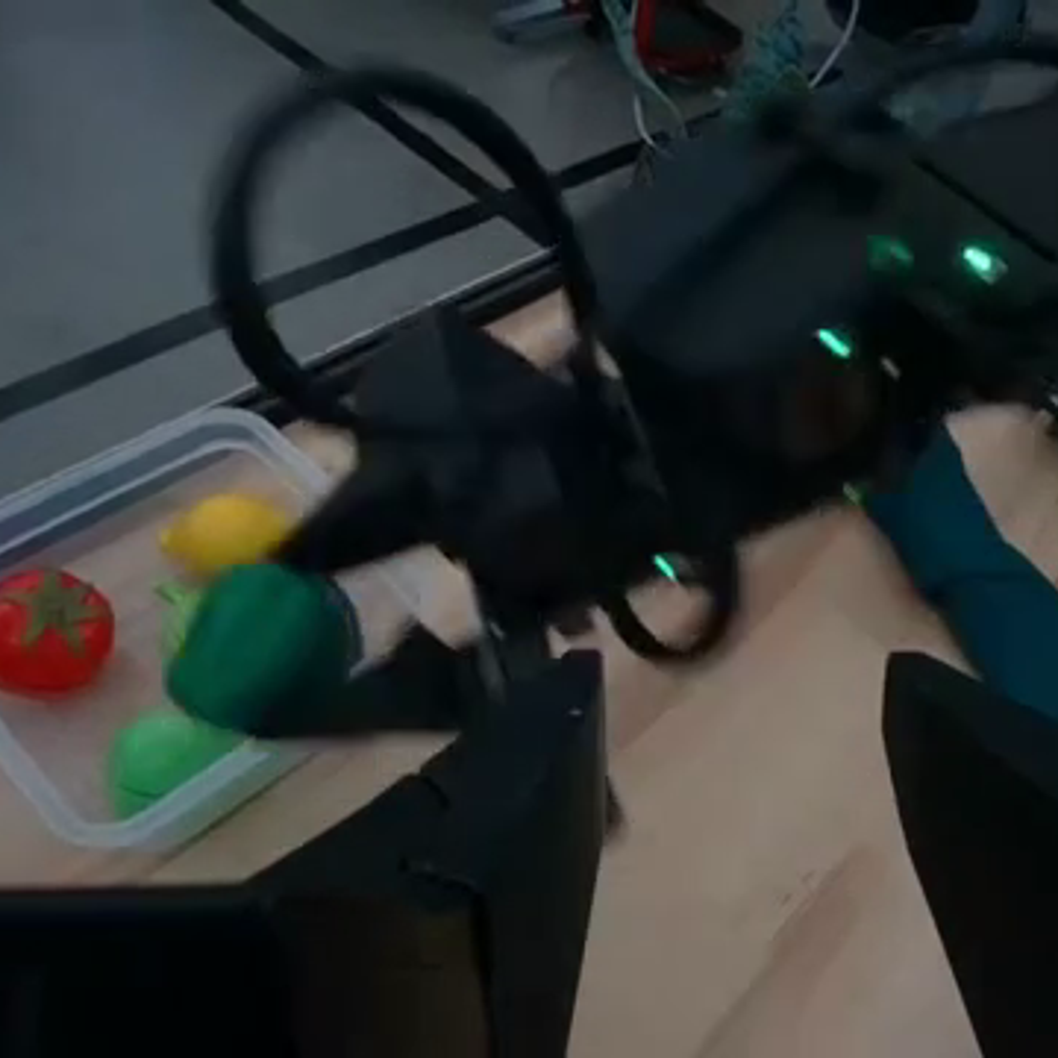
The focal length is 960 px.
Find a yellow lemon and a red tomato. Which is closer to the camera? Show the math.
Yellow lemon: pixel (221, 539), depth ≈ 45.6 cm
Red tomato: pixel (39, 630), depth ≈ 39.7 cm
Depths: 39.7 < 45.6
Closer to the camera: red tomato
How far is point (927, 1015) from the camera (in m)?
0.41
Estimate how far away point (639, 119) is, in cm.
273.2
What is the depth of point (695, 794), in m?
0.46
